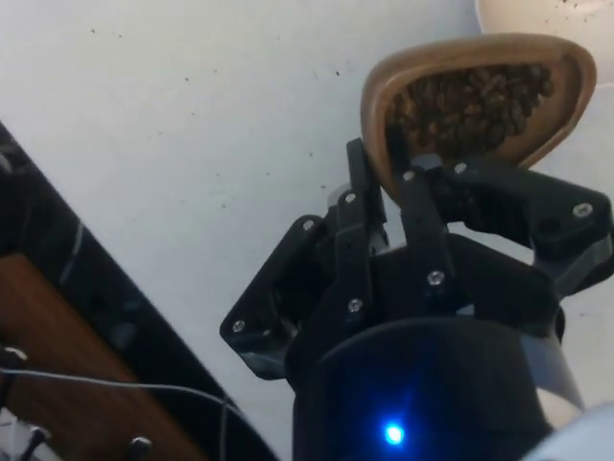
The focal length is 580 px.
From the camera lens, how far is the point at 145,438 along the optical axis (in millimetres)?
1012

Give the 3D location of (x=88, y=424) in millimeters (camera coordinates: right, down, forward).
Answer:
(-391, 326, 1046)

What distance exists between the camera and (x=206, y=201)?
0.563m

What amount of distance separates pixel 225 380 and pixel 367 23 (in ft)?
1.653

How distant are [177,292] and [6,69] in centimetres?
28.2

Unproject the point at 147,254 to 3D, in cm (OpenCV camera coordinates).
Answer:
(-17.7, 1.5, 64.0)

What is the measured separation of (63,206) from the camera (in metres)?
0.631

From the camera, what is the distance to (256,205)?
547mm

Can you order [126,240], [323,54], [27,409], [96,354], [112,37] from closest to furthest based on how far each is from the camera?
[323,54] < [112,37] < [126,240] < [96,354] < [27,409]

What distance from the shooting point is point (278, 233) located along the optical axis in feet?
1.840

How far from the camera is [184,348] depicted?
73.9 cm

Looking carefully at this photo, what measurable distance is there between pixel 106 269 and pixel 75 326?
0.175m

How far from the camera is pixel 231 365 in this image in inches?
28.75

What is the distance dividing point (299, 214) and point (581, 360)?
0.969 ft

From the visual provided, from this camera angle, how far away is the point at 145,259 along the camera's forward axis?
2.121ft

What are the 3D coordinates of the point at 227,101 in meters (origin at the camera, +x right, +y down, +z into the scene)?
(-0.067, -0.115, 0.483)

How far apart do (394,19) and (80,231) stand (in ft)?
1.531

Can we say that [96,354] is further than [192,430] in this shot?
No

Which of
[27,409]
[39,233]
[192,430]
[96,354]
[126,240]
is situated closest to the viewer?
[126,240]

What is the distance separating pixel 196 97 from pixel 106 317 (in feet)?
1.485

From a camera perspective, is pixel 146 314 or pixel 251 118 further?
pixel 146 314

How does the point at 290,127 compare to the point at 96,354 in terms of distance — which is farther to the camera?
the point at 96,354

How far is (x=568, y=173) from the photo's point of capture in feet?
1.423
